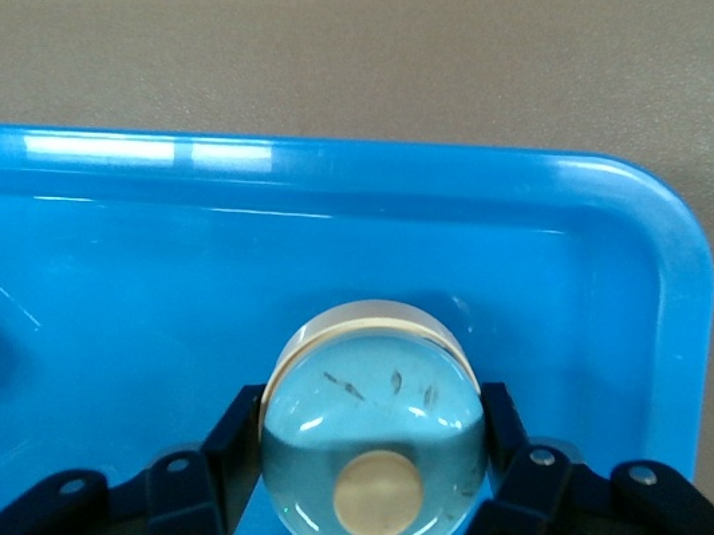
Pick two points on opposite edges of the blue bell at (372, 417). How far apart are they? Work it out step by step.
Actual size ≈ 5.7 cm
Edge pixels: (259, 417), (484, 417)
Size in pixels = 484 - 259 = 225 px
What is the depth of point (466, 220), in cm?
16.5
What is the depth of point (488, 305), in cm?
16.8
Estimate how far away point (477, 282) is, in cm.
16.8
